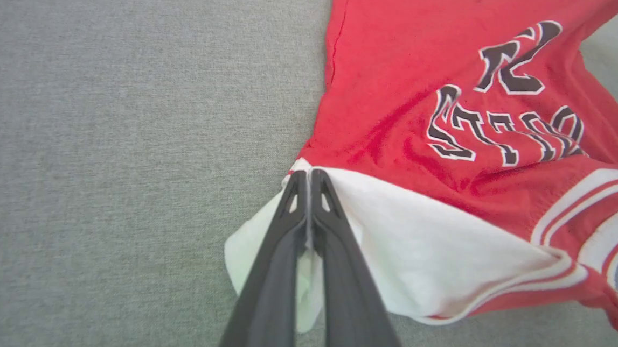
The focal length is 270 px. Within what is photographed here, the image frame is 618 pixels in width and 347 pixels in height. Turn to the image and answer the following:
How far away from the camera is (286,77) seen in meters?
0.183

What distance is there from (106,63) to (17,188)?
0.090 m

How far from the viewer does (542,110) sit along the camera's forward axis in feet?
0.685

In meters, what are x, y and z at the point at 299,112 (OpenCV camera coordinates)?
(-0.006, -0.041, 0.174)

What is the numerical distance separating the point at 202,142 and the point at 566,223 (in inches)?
9.71

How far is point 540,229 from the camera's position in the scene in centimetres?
17.1

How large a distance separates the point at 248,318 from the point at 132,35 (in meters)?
0.206

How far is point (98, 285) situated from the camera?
0.120 meters

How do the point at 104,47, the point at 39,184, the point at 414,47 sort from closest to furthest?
the point at 39,184 → the point at 104,47 → the point at 414,47

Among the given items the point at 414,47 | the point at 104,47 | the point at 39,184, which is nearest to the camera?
the point at 39,184

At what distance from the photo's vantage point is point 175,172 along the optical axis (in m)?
0.144

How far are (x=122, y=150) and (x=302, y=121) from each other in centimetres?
10.7

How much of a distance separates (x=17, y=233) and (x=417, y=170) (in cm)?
21.8

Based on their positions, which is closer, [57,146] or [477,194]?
[57,146]

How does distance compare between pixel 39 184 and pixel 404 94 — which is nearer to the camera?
pixel 39 184

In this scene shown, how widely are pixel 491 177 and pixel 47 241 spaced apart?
0.254 meters

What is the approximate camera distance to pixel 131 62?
163mm

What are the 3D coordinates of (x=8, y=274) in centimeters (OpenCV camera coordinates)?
(-14.2, 4.9, 11.3)

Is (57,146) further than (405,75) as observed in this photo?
No

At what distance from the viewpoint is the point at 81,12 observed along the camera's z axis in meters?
0.173

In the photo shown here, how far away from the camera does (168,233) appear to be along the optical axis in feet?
0.439

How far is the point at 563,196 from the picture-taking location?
175mm

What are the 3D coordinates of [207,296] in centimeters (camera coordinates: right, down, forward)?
(-5.0, 6.1, 12.9)
